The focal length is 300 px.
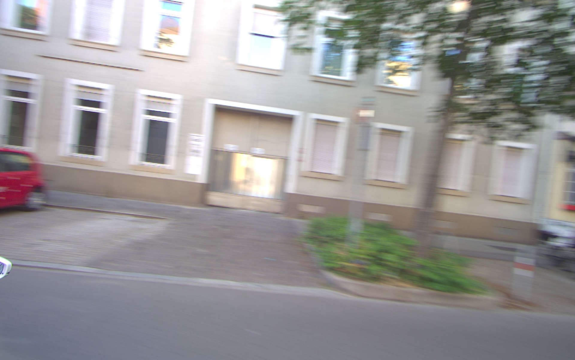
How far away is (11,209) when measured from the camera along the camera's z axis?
7.40 m

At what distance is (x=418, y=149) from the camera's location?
447 inches

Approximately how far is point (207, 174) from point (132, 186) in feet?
8.58

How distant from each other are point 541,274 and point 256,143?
9469mm

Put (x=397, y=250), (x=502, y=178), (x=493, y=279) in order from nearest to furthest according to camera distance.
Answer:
1. (x=397, y=250)
2. (x=493, y=279)
3. (x=502, y=178)

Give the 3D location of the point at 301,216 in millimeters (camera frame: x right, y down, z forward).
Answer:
(459, 1025, 10971)

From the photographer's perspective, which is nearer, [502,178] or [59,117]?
[59,117]

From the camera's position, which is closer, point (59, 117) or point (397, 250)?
point (397, 250)

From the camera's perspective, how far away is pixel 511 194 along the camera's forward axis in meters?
11.8

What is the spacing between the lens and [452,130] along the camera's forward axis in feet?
17.7

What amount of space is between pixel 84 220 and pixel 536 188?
15461 mm

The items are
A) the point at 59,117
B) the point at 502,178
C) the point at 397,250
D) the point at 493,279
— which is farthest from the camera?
the point at 502,178

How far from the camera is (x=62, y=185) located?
34.2 ft

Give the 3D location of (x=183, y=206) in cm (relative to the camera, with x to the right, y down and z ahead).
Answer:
(-380, 64, 1063)

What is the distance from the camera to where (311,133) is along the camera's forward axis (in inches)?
433

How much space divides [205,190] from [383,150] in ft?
22.8

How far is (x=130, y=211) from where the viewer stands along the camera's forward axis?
8.59m

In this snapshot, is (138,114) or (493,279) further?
(138,114)

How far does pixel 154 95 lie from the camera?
10.6m

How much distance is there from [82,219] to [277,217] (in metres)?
5.92

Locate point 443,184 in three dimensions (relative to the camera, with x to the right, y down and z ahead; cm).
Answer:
(282, -7, 538)

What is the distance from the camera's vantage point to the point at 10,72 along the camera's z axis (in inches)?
403

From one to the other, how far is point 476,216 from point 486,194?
0.92m
